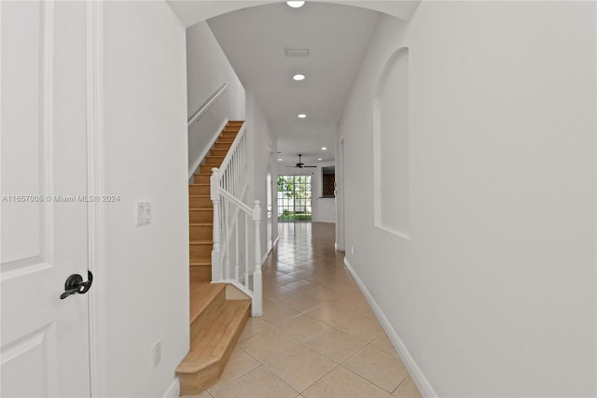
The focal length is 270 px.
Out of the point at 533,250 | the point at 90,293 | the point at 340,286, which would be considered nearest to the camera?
the point at 533,250

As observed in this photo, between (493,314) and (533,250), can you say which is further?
(493,314)

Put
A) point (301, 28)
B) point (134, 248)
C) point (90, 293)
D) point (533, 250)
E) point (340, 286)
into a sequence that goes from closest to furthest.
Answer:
point (533, 250)
point (90, 293)
point (134, 248)
point (301, 28)
point (340, 286)

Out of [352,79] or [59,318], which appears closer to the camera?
[59,318]

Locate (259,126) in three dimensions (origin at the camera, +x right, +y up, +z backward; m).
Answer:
(-0.67, 1.25, -4.63)

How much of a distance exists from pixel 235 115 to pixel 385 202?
516cm

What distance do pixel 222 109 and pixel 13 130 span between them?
5118mm

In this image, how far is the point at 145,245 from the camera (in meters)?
1.32

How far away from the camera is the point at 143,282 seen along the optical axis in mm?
1307

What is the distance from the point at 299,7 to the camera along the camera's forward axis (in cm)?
226

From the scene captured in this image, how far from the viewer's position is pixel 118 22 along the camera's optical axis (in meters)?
1.13

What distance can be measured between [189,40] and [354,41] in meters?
2.49

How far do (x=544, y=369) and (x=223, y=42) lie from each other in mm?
3279

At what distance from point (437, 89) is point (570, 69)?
72cm

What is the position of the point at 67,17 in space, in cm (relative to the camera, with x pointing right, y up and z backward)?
(-79, 62, -92)

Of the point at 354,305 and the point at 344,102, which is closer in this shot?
the point at 354,305

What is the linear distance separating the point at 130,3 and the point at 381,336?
107 inches

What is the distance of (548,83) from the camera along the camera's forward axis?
79 cm

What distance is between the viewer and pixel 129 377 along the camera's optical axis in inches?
47.1

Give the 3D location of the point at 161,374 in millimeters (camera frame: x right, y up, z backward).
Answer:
(-741, -948, -1449)

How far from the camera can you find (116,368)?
112cm

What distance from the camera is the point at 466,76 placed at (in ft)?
3.82

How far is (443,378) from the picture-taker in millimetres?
1385
